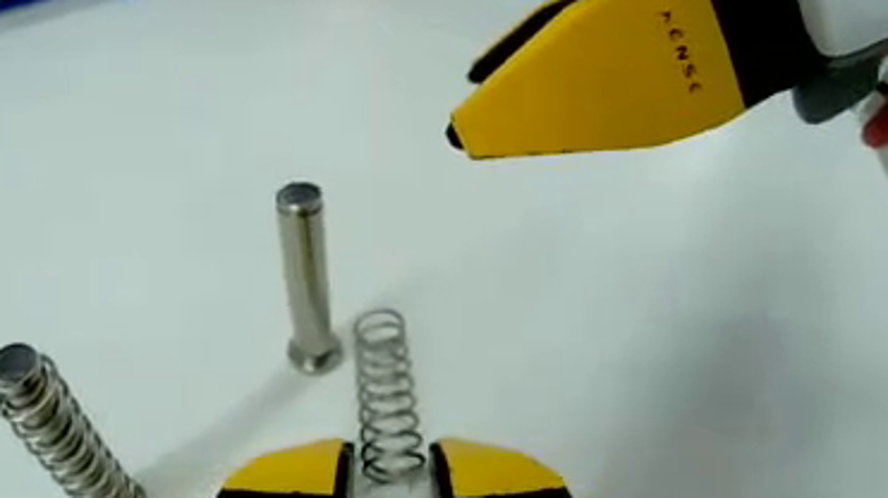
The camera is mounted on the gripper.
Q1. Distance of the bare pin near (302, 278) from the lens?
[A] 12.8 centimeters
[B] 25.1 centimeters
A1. A

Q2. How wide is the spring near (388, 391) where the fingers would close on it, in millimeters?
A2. 17 millimeters

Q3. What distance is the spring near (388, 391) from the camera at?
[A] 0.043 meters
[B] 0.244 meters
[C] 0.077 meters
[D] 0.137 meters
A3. D

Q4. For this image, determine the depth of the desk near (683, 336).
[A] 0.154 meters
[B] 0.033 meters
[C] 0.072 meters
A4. A

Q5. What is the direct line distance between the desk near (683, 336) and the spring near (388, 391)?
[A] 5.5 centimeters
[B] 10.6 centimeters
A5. B

